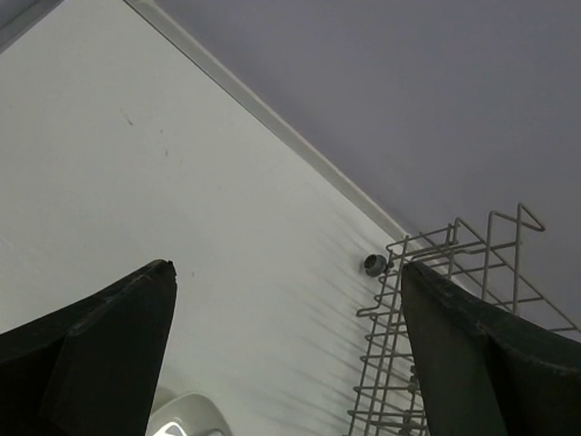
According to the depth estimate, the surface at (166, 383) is 18.2 inches from the camera.
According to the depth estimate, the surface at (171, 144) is 21.4 inches from the camera.
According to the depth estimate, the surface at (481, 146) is 22.9 inches from the camera.
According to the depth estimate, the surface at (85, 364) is 3.5 inches from the camera.
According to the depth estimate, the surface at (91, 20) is 20.7 inches from the camera.
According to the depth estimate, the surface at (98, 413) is 3.7 inches from the camera.
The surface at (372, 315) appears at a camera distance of 25.1 inches.
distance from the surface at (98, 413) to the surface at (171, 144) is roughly 18.8 inches
